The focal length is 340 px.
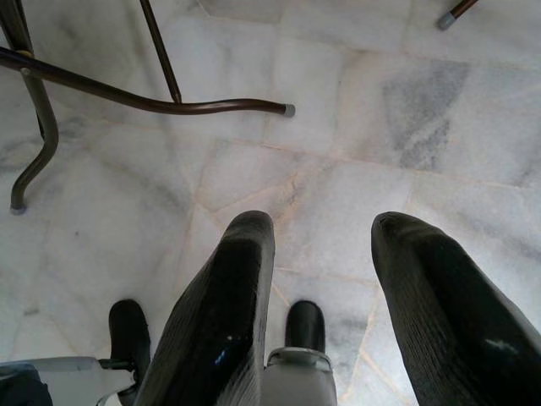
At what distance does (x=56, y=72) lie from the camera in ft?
1.494

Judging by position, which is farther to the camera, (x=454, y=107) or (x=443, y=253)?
(x=454, y=107)

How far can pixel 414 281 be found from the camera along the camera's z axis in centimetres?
7.1

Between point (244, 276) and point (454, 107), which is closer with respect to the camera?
point (244, 276)

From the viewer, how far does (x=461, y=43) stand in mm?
728

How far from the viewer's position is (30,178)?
659 millimetres

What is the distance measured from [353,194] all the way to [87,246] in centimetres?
56.0

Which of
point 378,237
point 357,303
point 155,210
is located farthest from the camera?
point 155,210

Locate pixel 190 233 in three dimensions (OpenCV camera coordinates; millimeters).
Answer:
(-166, 70, 698)

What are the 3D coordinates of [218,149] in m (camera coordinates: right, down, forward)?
(-0.115, -0.105, 0.731)

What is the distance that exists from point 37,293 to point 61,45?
61.2cm

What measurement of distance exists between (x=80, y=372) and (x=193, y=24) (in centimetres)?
74.7

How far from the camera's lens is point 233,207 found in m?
0.699

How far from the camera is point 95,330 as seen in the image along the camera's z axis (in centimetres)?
67.7

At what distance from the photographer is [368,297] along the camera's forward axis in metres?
0.633

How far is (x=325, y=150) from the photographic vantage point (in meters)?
0.704

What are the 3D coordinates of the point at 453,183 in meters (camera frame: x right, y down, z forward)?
(0.352, -0.030, 0.666)

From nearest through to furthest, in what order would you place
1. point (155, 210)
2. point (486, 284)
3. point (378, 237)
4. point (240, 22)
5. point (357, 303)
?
point (486, 284), point (378, 237), point (357, 303), point (155, 210), point (240, 22)

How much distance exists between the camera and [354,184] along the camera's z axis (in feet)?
2.240

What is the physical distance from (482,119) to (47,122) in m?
0.798

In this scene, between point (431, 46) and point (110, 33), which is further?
point (110, 33)

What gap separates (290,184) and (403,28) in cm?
42.9

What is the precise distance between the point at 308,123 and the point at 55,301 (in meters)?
0.638
